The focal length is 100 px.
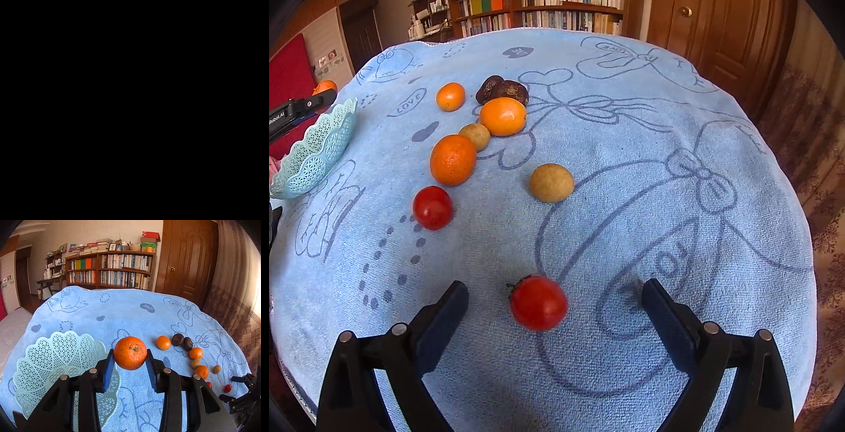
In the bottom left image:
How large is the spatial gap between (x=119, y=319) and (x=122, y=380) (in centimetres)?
21.1

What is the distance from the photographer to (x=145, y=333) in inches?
11.92

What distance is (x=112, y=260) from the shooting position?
3.980 feet

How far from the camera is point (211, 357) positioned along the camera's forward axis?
0.236 meters

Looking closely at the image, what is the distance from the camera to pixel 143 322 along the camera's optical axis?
347mm

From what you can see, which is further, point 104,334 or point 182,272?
point 182,272

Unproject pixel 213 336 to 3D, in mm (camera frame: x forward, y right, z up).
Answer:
(317, 360, -42)

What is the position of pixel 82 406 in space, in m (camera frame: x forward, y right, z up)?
(0.040, -0.028, -0.047)

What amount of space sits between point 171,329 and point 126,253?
1245 mm

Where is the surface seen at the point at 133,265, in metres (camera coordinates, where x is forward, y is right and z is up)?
(1.174, 0.047, 0.830)

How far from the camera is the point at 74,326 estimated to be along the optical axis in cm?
28.7

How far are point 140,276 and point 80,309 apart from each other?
109.9 centimetres

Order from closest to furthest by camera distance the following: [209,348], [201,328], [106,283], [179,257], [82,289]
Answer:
[209,348]
[201,328]
[82,289]
[179,257]
[106,283]

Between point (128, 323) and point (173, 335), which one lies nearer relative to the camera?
point (173, 335)

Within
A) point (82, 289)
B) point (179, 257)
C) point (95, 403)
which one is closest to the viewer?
point (95, 403)

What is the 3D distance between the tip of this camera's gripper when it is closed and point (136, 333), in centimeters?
16.9

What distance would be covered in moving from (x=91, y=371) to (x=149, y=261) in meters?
1.366

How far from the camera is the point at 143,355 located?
10.4cm

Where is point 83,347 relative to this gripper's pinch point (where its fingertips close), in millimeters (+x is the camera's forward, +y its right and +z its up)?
(71, -102, -12)

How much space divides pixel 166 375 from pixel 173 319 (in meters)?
0.359

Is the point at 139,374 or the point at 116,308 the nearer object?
the point at 139,374

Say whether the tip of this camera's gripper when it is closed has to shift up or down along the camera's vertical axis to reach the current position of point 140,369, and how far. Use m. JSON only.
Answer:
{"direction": "down", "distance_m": 0.058}

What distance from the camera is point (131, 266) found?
3.891ft

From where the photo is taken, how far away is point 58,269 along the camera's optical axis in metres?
1.644

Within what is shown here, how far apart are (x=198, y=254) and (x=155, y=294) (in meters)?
1.218

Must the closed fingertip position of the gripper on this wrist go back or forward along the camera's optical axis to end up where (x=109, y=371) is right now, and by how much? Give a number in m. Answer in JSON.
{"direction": "back", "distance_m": 0.045}

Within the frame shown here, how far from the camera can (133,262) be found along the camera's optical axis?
3.779 feet
